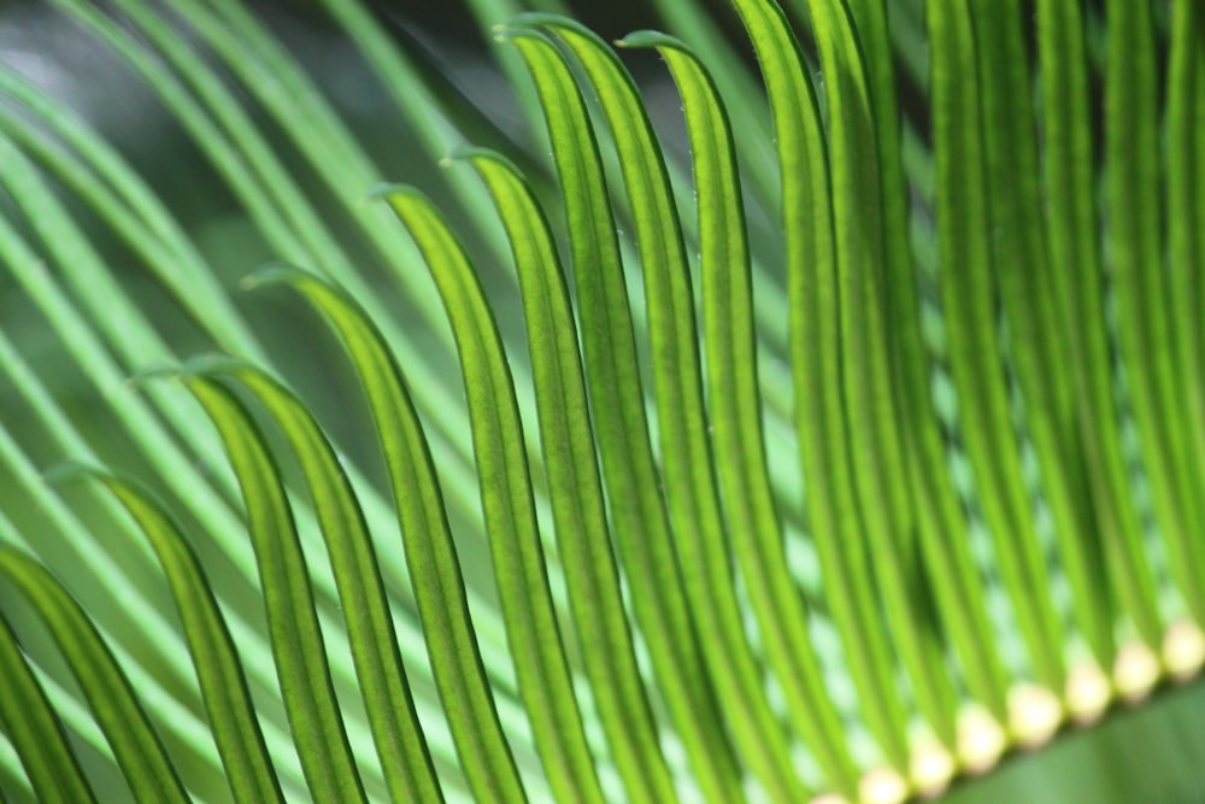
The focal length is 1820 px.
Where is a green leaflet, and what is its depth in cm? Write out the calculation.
Location: (745, 414)
Edge pixels: (672, 40), (847, 793)
Size in pixels = sqrt((847 - 672)^2 + (793 - 40)^2) = 773 px
Actual size ≈ 10.0 cm
Distance = focal length * actual size / size in pixels = 1820 * 10.0 / 773 = 23.5 cm
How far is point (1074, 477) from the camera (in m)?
0.263
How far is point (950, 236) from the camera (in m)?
0.251
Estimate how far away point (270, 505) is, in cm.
21.3
